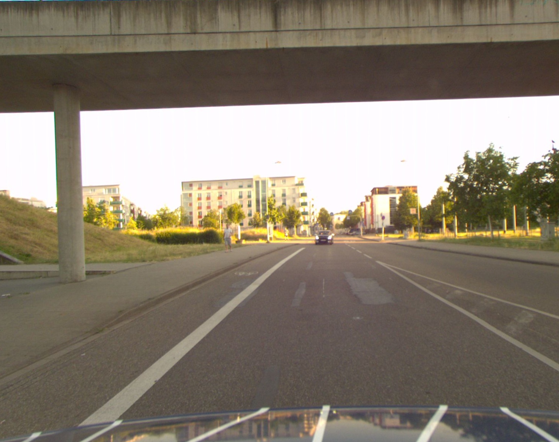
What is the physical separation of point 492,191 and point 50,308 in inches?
1085

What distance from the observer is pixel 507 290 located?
8018 mm

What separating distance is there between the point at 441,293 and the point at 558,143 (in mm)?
22012

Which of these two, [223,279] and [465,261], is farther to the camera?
[465,261]

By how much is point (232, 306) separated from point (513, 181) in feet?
77.6

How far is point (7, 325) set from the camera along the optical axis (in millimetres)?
6595

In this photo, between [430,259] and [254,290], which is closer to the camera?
[254,290]

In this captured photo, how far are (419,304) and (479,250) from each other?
15221mm

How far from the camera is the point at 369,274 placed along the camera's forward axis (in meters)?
11.4

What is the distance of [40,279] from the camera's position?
40.9 ft

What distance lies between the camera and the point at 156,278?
11510 millimetres

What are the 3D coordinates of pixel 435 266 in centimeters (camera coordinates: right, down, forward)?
(646, 186, 1336)

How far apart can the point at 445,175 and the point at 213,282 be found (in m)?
22.5

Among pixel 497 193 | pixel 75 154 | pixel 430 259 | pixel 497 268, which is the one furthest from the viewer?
pixel 497 193

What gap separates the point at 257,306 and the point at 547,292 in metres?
6.96

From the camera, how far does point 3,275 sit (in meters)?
12.6

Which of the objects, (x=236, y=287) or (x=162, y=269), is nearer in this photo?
(x=236, y=287)

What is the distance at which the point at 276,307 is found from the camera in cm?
738

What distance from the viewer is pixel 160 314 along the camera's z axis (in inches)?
284

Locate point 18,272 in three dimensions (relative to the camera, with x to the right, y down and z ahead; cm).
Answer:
(-924, 191, 1399)

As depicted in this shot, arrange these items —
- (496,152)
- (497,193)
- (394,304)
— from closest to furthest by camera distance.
(394,304) < (497,193) < (496,152)

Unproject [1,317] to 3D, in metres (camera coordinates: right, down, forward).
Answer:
(-5.07, 1.81, 7.22)

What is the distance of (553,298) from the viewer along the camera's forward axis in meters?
6.89
